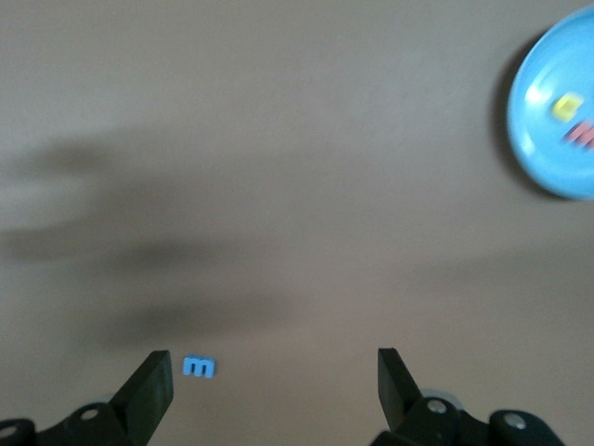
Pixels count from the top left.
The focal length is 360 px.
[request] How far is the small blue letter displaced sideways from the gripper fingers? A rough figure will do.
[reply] Left by 11 centimeters.
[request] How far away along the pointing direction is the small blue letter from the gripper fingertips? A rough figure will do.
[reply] 26 centimeters.
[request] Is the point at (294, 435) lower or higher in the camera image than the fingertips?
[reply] Lower.
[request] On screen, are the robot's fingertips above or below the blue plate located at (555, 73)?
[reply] Below.
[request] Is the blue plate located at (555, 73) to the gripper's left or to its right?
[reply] Right.
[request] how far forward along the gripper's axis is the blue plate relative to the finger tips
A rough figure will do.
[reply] 25 centimeters.
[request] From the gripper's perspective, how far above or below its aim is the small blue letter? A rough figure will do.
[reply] Down by 14 centimeters.
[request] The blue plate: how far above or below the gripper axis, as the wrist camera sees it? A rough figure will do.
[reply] Up by 20 centimeters.
